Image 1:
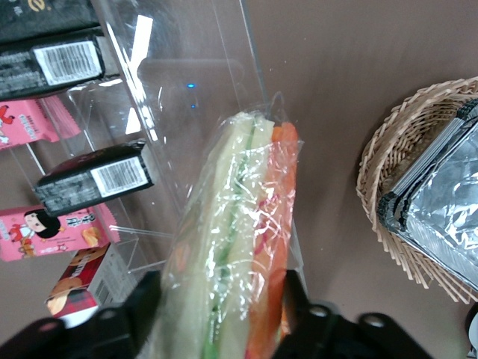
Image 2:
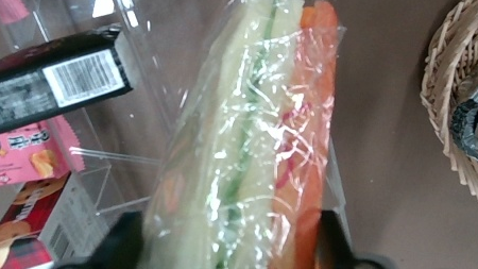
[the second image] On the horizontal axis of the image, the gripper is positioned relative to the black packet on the right.
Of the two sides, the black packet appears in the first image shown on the left.
